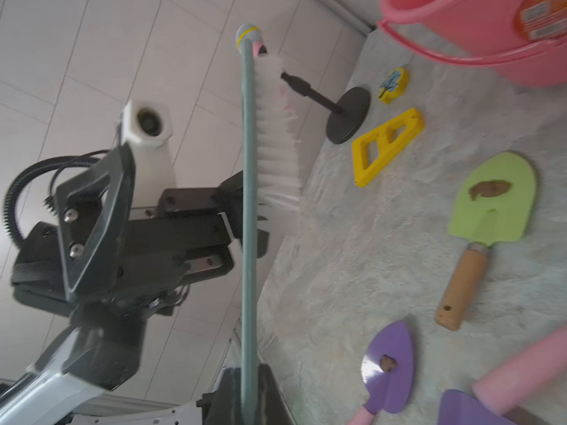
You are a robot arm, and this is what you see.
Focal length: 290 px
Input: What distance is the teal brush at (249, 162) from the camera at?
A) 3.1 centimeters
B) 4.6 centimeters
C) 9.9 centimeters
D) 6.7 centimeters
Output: C
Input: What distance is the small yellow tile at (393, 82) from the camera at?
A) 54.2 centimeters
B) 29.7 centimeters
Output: A
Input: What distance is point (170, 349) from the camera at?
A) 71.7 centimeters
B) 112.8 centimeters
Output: A
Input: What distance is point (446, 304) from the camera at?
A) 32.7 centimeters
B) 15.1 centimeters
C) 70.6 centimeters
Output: A
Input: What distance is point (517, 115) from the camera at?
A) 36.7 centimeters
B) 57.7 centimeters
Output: A
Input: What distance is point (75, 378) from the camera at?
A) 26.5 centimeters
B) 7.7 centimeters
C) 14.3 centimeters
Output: A
